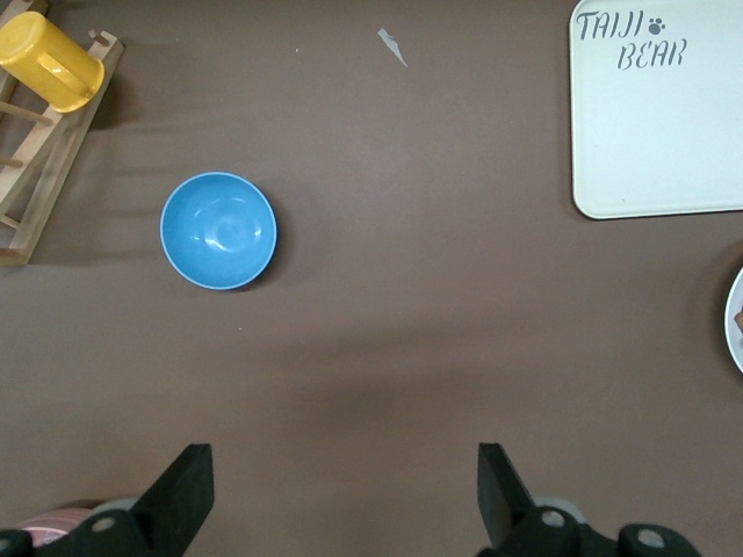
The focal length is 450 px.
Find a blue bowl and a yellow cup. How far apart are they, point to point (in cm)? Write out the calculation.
Blue bowl: at (217, 221), depth ≈ 54.8 cm
Yellow cup: at (40, 55), depth ≈ 44.4 cm
Difference in the image plane ≈ 20.6 cm
Depth difference = 54.8 − 44.4 = 10.4 cm
Total distance = √(difference in the image plane² + depth difference²) = √(20.6² + 10.4²) = 23.1 cm
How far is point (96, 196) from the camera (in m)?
0.559
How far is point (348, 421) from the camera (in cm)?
58.4
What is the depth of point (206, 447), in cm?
15.4
